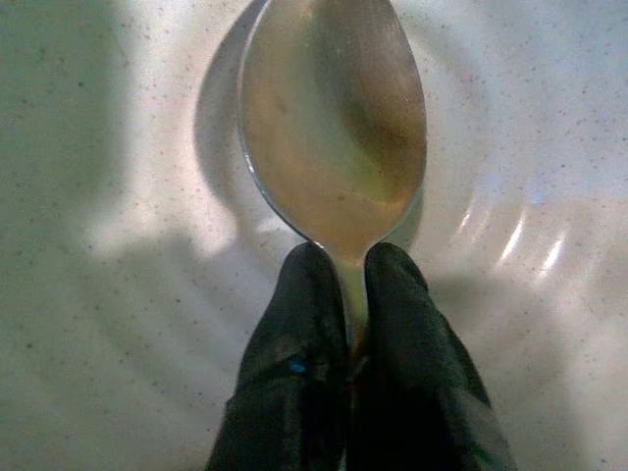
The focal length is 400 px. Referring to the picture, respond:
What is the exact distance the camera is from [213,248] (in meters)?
0.106

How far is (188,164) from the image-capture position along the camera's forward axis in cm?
10.2

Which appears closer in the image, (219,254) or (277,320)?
(277,320)

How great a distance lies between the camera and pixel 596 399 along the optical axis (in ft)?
0.395

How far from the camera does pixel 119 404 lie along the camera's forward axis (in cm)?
9.7

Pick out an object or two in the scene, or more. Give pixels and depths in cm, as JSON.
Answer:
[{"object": "metal spoon", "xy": [334, 117], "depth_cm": 9.7}]

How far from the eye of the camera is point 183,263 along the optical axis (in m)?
0.104

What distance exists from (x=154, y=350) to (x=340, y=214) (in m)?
0.059

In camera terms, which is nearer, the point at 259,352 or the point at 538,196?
the point at 259,352

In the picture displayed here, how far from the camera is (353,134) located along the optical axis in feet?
0.327

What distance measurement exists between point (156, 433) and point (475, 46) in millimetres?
136

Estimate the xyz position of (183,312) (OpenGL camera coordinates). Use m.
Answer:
(-0.034, -0.021, -0.104)

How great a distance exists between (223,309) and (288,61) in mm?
64

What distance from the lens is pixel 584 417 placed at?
0.121 meters

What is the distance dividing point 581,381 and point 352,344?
0.307 ft

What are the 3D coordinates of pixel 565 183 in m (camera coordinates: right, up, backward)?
(0.079, 0.015, -0.124)

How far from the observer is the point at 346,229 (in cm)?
9.9

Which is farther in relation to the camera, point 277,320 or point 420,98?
point 420,98
